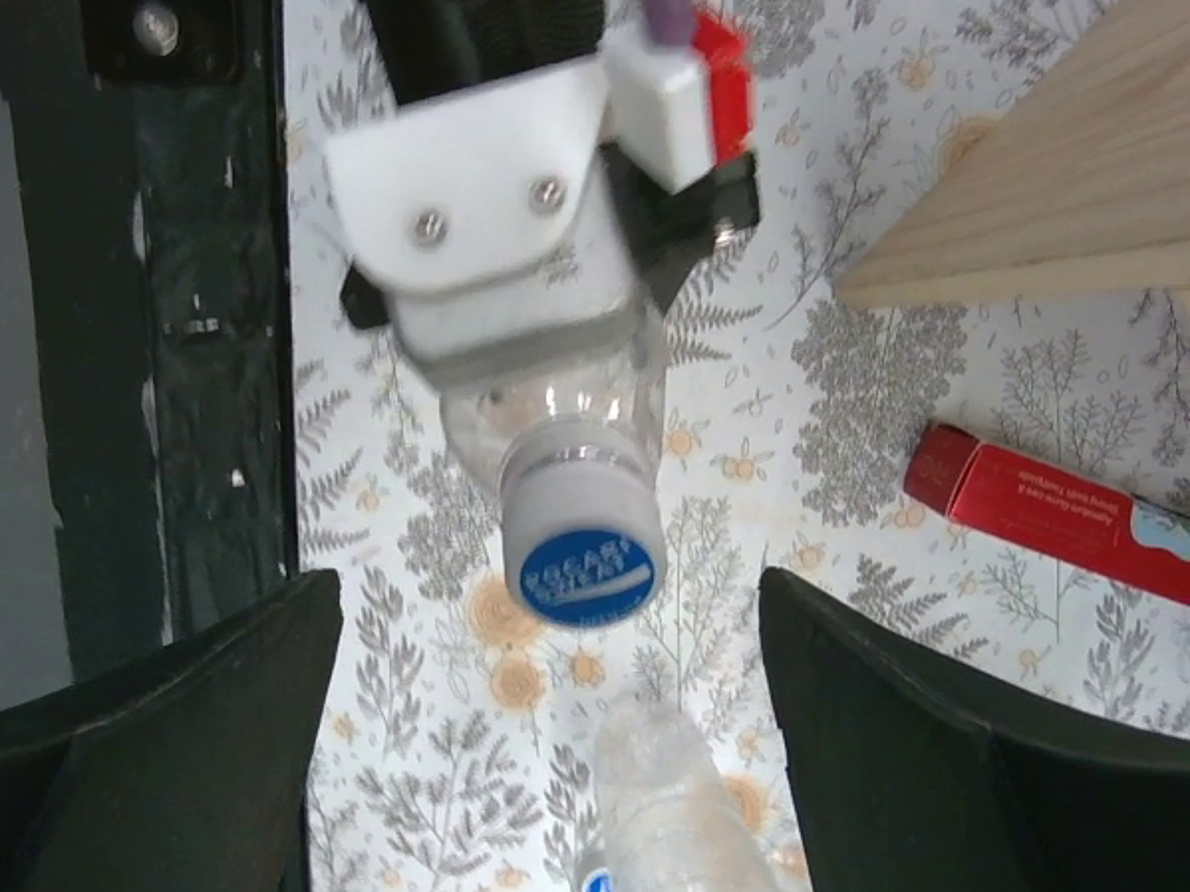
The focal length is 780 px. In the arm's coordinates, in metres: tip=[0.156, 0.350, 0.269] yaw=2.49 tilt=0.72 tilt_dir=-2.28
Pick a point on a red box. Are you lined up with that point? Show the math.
Red box: pixel (998, 491)
Going straight down, the gripper lands at: (547, 585)
Gap right in the image ≈ 0.217 m
Gap up in the image ≈ -0.018 m, ignoring height (the point only appears above the landing spot because of the viewpoint)
Image right, in the arm's axes = (cos(yaw), sin(yaw)) = (cos(2.49), sin(2.49)) = (-0.795, 0.606)
Image up, in the arm's axes = (-sin(yaw), cos(yaw)) = (-0.606, -0.795)
Move = gap right × image right + gap up × image up = 0.217 × (-0.795, 0.606) + (-0.018) × (-0.606, -0.795) = (-0.162, 0.146) m
Goal = tip + move = (0.156, 0.350) + (-0.162, 0.146) = (-0.006, 0.496) m
Distance to move = √((-0.162)² + 0.146²) = 0.218 m
Lined up (within 0.02 m)? 0.218 ≥ 0.02, so no
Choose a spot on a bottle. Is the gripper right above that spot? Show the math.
Bottle: pixel (694, 883)
Going straight down, the gripper lands at: (547, 585)
Gap right in the image ≈ 0.056 m
Gap up in the image ≈ -0.146 m
Image right, in the arm's axes = (cos(yaw), sin(yaw)) = (cos(2.49), sin(2.49)) = (-0.795, 0.606)
Image up, in the arm's axes = (-sin(yaw), cos(yaw)) = (-0.606, -0.795)
Move = gap right × image right + gap up × image up = 0.056 × (-0.795, 0.606) + (-0.146) × (-0.606, -0.795) = (0.044, 0.150) m
Goal = tip + move = (0.156, 0.350) + (0.044, 0.150) = (0.200, 0.500) m
Distance to move = √(0.044² + 0.150²) = 0.156 m
Lined up (within 0.02 m)? 0.156 ≥ 0.02, so no
